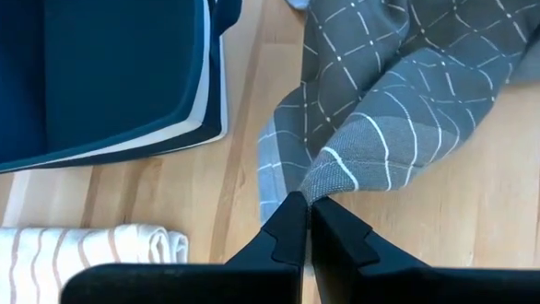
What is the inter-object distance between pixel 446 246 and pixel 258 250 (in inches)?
10.08

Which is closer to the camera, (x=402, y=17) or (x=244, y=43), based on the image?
(x=402, y=17)

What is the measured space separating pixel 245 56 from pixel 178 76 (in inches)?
3.11

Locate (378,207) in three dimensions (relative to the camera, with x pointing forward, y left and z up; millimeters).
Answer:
(273, -99, -51)

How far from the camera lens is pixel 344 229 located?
7.3cm

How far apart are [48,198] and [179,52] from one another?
0.231 metres

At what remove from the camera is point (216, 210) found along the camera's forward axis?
304 millimetres

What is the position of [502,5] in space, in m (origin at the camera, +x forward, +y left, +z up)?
(0.246, -0.193, 0.121)

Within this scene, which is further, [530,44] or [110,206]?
[110,206]

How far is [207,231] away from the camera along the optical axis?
0.302 meters

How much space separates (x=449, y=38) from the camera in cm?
25.0

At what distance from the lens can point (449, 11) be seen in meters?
0.254

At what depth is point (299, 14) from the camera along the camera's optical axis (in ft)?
1.033

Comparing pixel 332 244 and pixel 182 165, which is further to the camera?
pixel 182 165

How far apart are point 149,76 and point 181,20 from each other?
73 mm

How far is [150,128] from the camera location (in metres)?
0.183

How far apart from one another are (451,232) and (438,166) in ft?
0.193

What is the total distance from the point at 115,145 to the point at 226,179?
0.134 metres

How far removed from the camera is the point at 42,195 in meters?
0.350

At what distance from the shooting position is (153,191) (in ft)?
1.053

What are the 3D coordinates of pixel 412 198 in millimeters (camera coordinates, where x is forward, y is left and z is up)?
(268, -129, -42)

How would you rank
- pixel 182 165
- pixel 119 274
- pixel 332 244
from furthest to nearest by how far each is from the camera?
pixel 182 165 → pixel 332 244 → pixel 119 274

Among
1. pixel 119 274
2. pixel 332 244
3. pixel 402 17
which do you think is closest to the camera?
pixel 119 274
